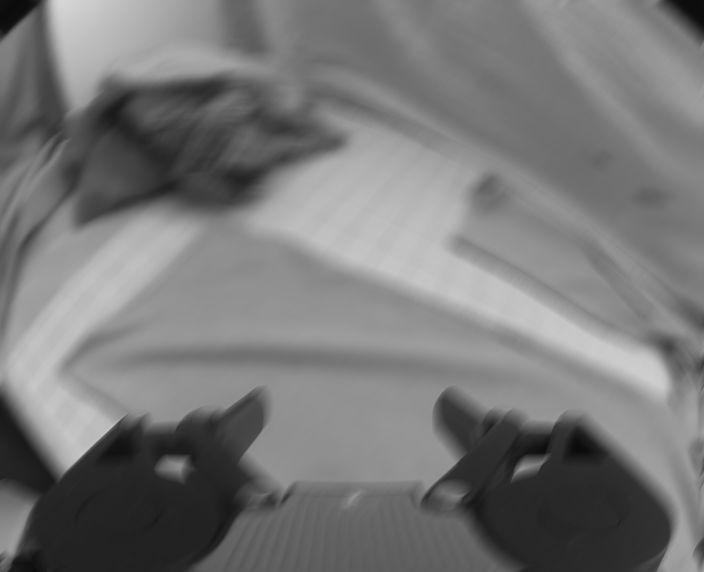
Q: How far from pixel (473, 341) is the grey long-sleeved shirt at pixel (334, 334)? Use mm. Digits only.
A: 135
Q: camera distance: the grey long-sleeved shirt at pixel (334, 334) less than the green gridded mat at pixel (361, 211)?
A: yep
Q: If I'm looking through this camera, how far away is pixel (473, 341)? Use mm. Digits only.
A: 298
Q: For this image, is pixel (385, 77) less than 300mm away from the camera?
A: nope
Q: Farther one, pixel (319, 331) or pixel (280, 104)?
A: pixel (280, 104)
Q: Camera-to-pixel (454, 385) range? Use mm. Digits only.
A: 269
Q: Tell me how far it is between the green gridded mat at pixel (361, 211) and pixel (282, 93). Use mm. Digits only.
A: 213
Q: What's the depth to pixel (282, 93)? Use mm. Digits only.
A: 367
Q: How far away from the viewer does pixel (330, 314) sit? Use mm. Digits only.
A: 290
